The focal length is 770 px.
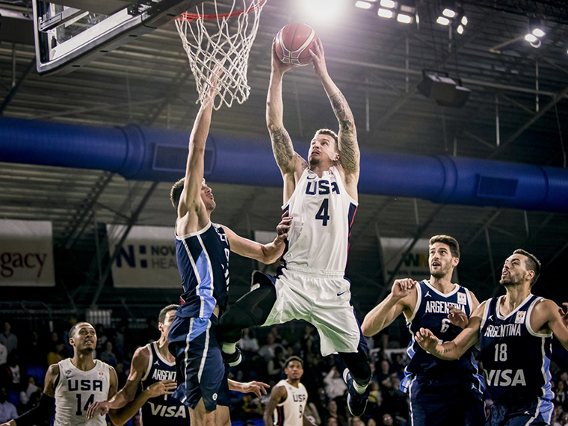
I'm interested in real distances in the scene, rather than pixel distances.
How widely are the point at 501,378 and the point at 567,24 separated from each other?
38.6 ft

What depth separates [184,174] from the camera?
14.5 m

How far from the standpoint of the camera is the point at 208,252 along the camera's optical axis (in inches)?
237

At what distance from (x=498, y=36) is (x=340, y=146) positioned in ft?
41.1

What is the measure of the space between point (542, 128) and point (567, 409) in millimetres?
7900

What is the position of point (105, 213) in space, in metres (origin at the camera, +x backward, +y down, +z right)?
(-19.30, 0.01, -4.44)

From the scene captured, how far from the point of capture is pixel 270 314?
592 cm

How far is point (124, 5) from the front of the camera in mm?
6421

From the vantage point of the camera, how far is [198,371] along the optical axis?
5696 millimetres

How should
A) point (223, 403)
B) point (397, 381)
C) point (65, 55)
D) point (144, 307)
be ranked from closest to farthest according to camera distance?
1. point (223, 403)
2. point (65, 55)
3. point (397, 381)
4. point (144, 307)

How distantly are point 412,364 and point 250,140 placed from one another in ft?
28.8

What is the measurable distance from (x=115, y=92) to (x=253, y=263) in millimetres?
6400

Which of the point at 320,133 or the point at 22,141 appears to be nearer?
the point at 320,133

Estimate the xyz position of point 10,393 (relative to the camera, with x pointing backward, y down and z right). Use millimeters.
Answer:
(-13921, 3240, -4903)

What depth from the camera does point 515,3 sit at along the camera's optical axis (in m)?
16.0

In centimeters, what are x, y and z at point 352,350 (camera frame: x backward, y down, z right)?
(-607, 108, 54)

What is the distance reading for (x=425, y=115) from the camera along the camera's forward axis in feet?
64.9

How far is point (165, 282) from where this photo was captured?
19.2 meters

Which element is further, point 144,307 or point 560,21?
point 144,307

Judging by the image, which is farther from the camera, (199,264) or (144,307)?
(144,307)

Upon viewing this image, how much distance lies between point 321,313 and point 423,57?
12.8 meters

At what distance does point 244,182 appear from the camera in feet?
50.2

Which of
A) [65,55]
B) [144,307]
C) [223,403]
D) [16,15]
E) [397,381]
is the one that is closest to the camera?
[223,403]
